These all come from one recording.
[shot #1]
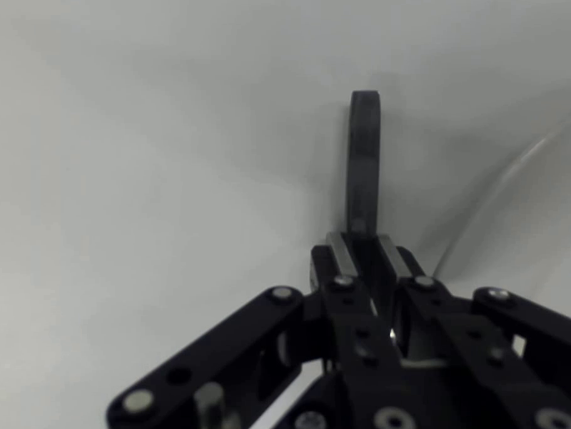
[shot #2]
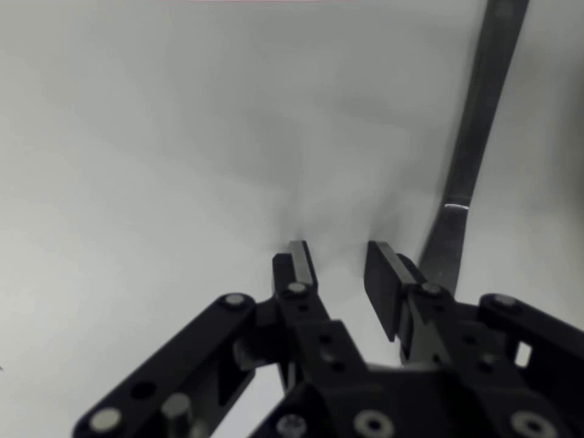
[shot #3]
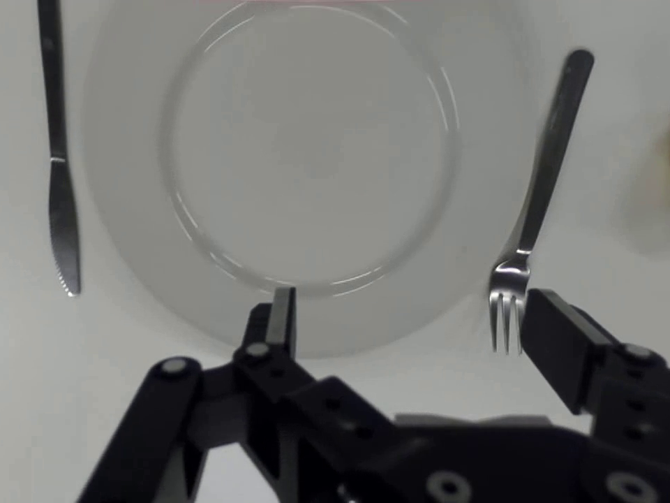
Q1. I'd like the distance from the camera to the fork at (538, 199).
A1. around 317 mm

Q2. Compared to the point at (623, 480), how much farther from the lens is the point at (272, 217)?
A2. around 230 mm

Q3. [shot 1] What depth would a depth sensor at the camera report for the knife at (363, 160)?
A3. around 157 mm

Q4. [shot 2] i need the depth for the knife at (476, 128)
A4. around 157 mm

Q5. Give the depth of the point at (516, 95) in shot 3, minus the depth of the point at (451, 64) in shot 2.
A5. 127 mm

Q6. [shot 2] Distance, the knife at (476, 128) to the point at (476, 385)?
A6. around 102 mm

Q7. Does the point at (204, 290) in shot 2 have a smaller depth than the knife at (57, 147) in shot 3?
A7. yes

